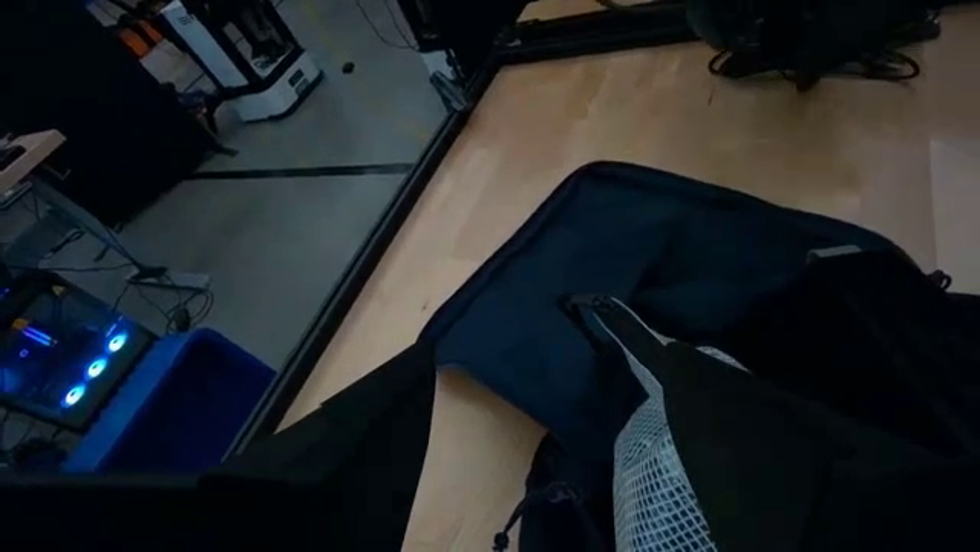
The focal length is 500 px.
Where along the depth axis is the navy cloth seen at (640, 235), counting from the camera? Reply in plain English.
The navy cloth seen at (640, 235) lies at roughly 391 millimetres from the camera.
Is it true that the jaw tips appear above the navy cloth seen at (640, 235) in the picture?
No.
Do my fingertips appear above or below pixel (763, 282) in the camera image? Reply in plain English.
The fingertips appear below pixel (763, 282) in the camera image.
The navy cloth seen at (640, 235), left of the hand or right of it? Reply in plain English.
Horizontally, the navy cloth seen at (640, 235) is offset from the gripper to the right.
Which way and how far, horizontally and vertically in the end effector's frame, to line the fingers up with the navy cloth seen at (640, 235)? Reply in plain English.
To line the gripper up with the navy cloth seen at (640, 235) in its own frame, it should move 105 millimetres right and 45 millimetres down.
